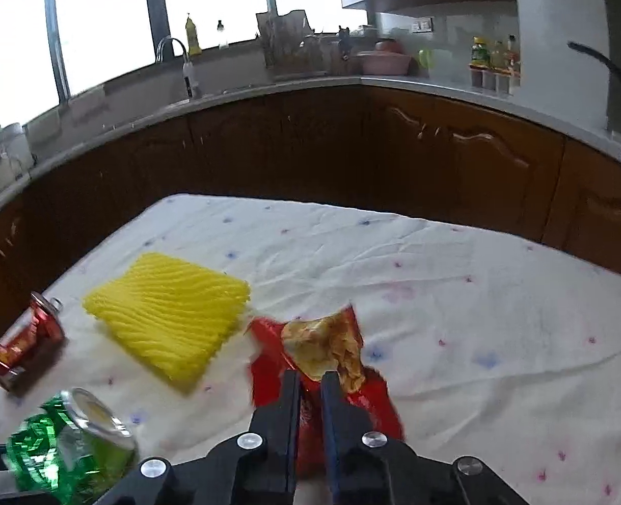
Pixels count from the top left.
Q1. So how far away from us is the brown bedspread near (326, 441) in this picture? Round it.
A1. not in this picture

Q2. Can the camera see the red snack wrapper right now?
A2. yes

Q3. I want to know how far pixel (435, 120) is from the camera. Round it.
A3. 0.86 meters

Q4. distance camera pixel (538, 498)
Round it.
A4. 0.09 meters

